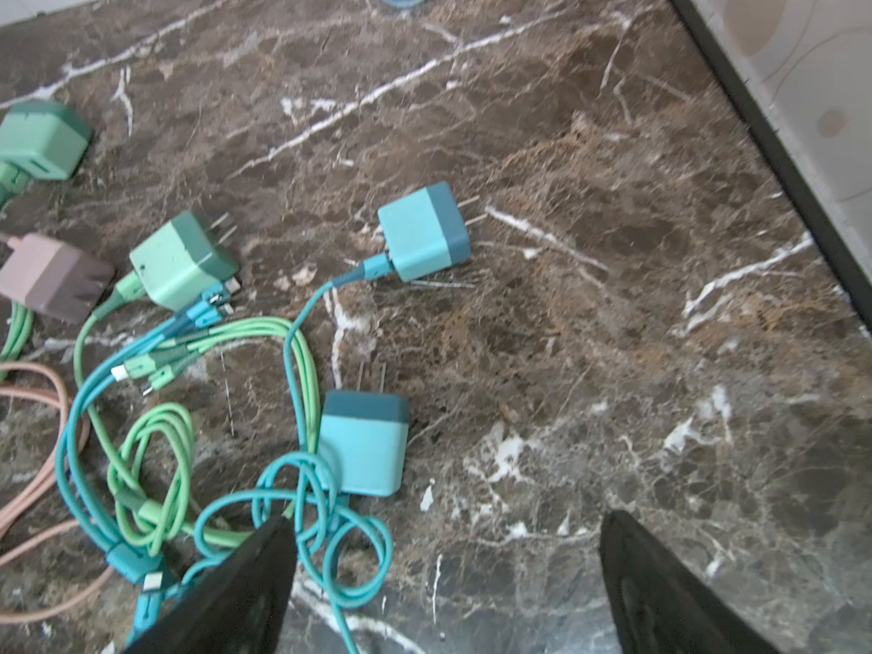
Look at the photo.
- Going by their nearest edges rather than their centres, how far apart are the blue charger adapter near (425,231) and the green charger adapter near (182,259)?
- About 8.8cm.
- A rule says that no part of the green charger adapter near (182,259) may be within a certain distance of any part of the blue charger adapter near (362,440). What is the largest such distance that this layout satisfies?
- About 10.2cm.
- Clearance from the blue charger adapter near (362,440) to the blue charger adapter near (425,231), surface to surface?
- About 6.2cm.
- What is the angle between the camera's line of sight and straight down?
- About 18°.
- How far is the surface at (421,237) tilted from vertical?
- About 85°.
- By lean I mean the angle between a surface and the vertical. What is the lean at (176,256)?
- About 87°.
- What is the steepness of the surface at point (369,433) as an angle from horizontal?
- About 4°.
